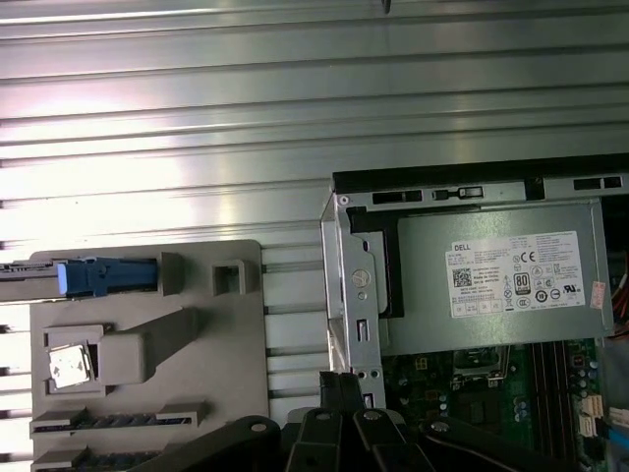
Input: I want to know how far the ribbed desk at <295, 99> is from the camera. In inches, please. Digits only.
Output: 15.0
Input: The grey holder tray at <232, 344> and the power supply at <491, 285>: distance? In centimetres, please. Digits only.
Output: 24.0
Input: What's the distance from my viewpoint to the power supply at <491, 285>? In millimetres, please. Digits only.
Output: 217
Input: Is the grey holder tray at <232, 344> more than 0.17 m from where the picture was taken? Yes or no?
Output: yes
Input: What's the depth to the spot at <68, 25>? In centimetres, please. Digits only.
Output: 37.8
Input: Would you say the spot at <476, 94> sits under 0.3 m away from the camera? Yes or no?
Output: no
